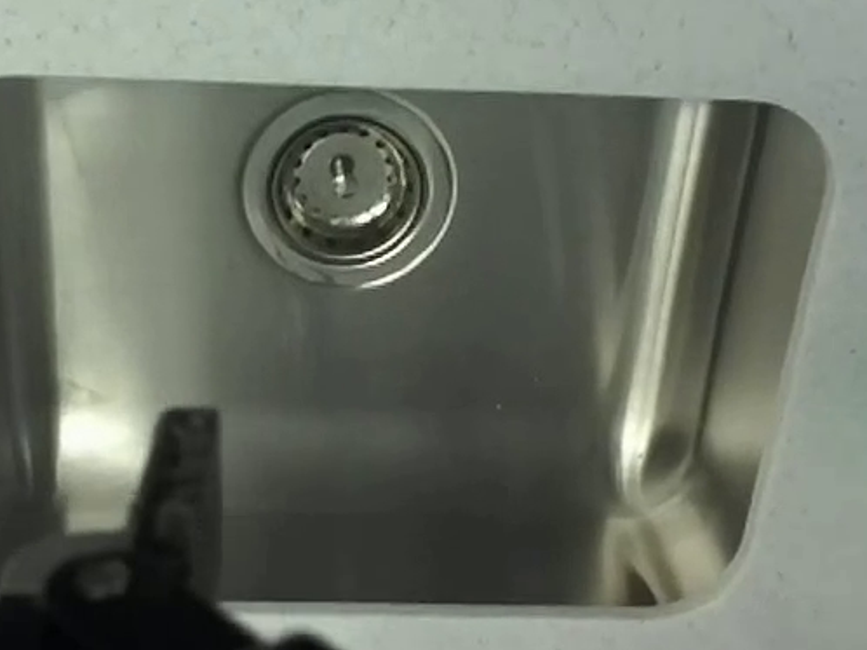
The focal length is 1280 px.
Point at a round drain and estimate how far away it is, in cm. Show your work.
Pixel: (349, 166)
Edges: (242, 189), (451, 189)
Apparent size = 451 - 242 = 209 px
True size ~ 11.5 cm
Depth = focal length * true size / apparent size = 1280 * 11.5 / 209 = 70.4 cm
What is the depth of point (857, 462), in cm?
59.7
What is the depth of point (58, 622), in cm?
11.0
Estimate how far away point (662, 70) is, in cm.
51.3
